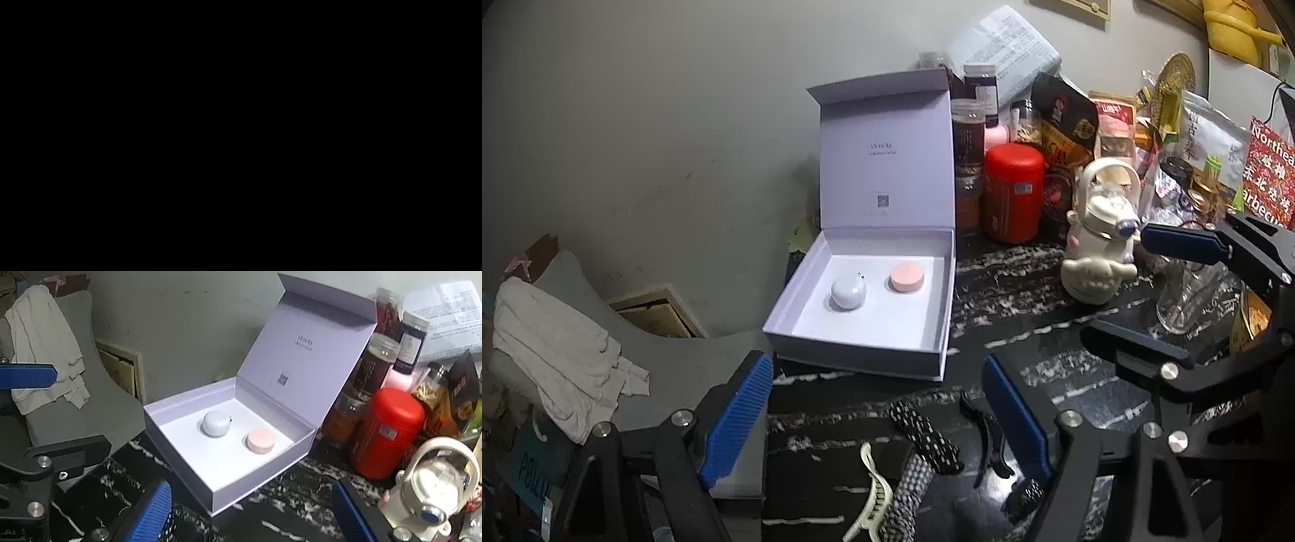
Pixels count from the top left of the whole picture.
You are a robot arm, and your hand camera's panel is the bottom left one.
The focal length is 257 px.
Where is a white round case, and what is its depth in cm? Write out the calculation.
Position in the image: (216, 423)
Edges: (211, 437), (220, 410)
Apparent span = √((220 − 211)² + (437 − 410)²) = 28 px
True span ≈ 5.3 cm
Distance from the camera = focal length × true span ÷ apparent span = 257 × 5.3 ÷ 28 = 48.6 cm
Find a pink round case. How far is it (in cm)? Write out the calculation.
Position in the image: (261, 440)
Edges: (245, 442), (275, 442)
Apparent span = 275 − 245 = 30 px
True span ≈ 5.4 cm
Distance from the camera = focal length × true span ÷ apparent span = 257 × 5.4 ÷ 30 = 46.3 cm
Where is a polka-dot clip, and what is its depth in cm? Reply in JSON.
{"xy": [165, 541], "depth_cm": 28.2}
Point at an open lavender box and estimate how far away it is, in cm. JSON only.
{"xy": [186, 470], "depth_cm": 36.5}
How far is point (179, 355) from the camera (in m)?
0.858
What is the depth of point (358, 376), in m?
0.445
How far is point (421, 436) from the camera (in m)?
0.386
